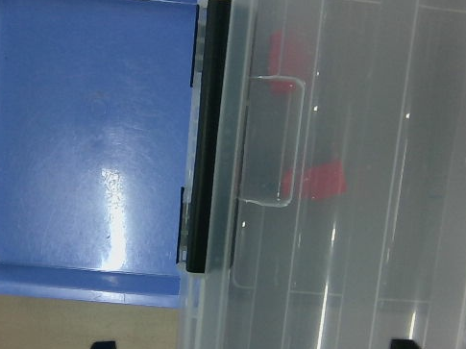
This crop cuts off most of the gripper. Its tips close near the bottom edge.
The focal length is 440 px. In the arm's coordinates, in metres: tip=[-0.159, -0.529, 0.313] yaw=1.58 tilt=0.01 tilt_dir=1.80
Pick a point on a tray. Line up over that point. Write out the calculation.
Tray: at (85, 145)
Where the gripper would land: (237, 247)
Gap right in the picture ≈ -0.149 m
Gap up in the picture ≈ 0.068 m
Picture right, in the arm's axes = (cos(yaw), sin(yaw)) = (cos(1.58), sin(1.58)) = (-0.009, 1.000)
Picture up, in the arm's axes = (-sin(yaw), cos(yaw)) = (-1.000, -0.009)
Move = gap right × picture right + gap up × picture up = -0.149 × (-0.009, 1.000) + 0.068 × (-1.000, -0.009) = (-0.067, -0.150) m
Goal = tip + move = (-0.159, -0.529) + (-0.067, -0.150) = (-0.226, -0.679) m
Distance to move = √((-0.067)² + (-0.150)²) = 0.164 m
Lined up before the move (within 0.02 m)? 0.164 ≥ 0.02, so no
